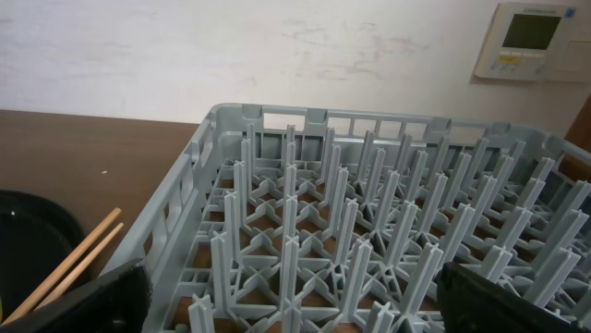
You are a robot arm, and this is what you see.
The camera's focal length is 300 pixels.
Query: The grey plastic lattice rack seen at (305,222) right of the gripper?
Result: Yes.
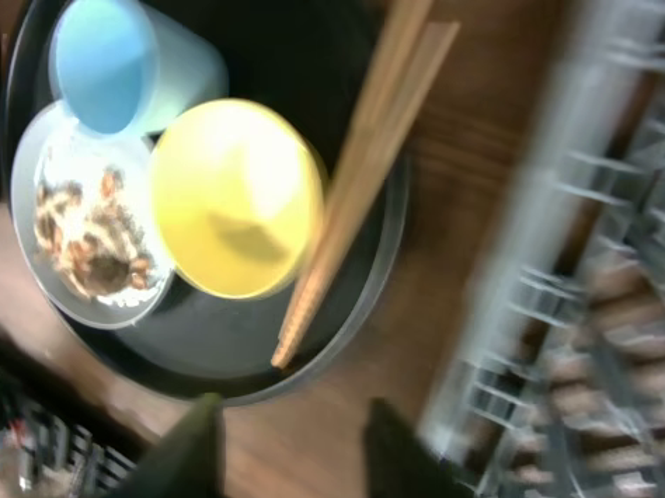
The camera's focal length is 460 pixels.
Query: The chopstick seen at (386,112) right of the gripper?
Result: Yes.
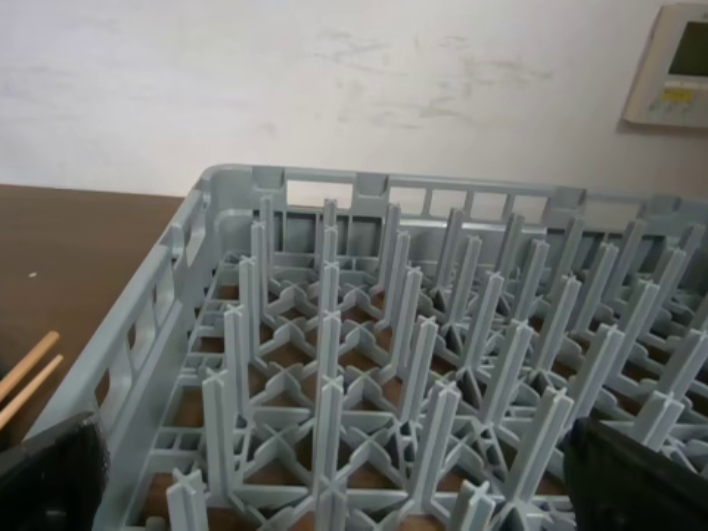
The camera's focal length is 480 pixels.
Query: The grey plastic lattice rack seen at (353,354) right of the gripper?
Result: Yes.
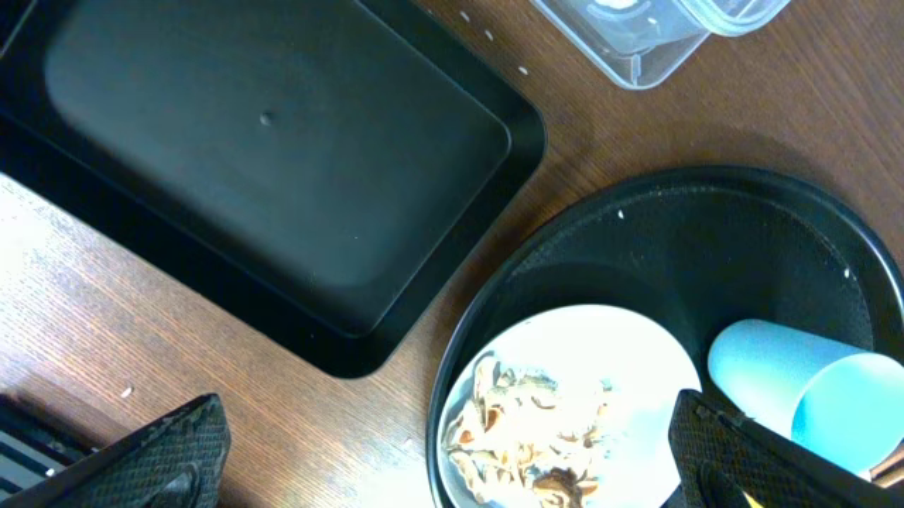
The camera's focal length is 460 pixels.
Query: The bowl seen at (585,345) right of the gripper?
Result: Yes.
